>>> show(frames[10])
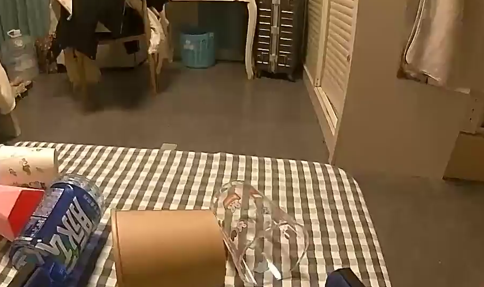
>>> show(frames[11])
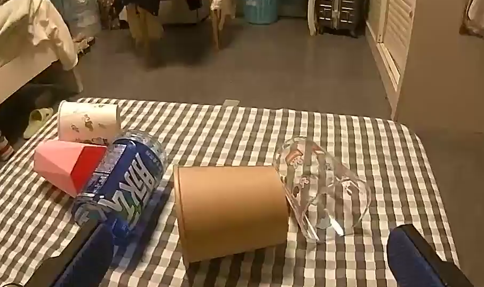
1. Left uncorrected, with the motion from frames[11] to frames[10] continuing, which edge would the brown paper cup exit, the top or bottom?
Bottom
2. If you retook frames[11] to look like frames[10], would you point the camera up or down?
Up
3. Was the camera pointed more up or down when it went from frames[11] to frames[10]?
Up
